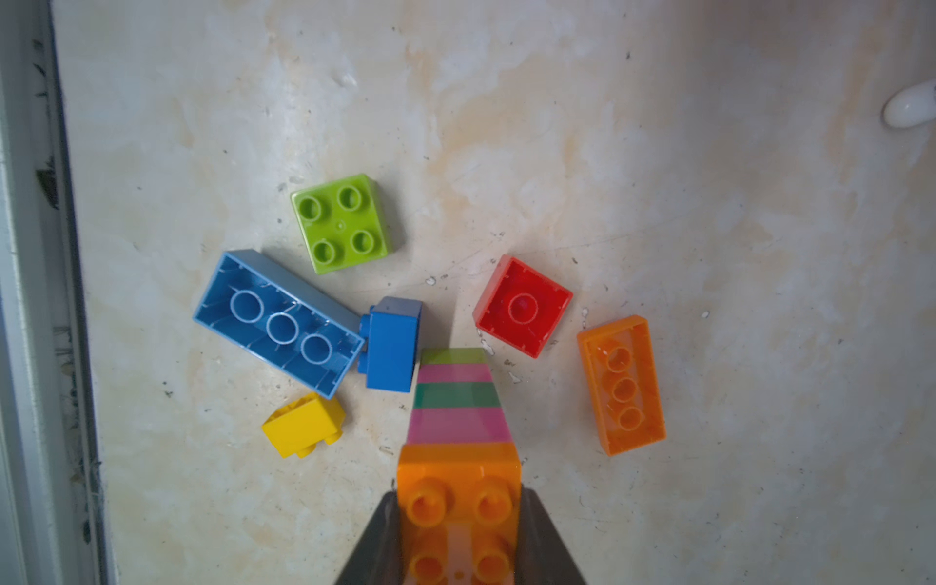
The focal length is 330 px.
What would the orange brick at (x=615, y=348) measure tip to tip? 6.1 cm
